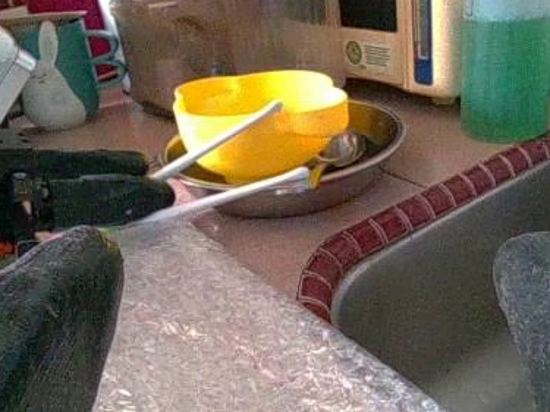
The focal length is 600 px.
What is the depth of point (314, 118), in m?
0.351
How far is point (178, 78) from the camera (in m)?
0.520
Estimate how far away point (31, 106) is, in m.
0.560
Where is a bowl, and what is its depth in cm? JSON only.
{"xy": [211, 104], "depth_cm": 44.2}
